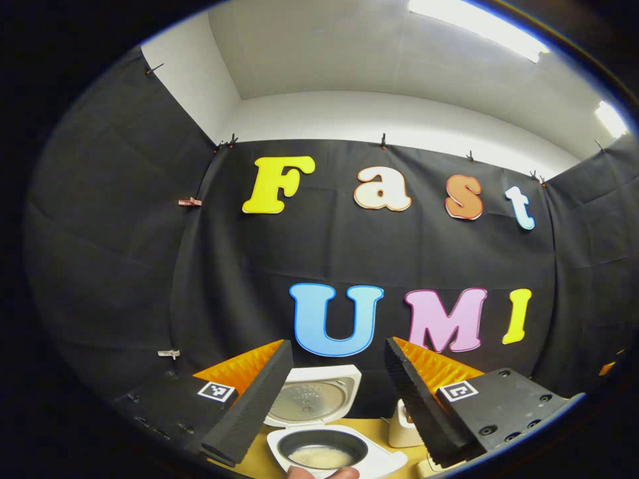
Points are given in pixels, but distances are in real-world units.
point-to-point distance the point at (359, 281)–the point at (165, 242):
30 inches.
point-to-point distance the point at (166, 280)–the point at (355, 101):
58 inches.
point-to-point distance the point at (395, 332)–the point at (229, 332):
24 inches.
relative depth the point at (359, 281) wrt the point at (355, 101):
-14 inches.
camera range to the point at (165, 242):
27 inches.
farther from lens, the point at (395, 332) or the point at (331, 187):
The point at (331, 187).
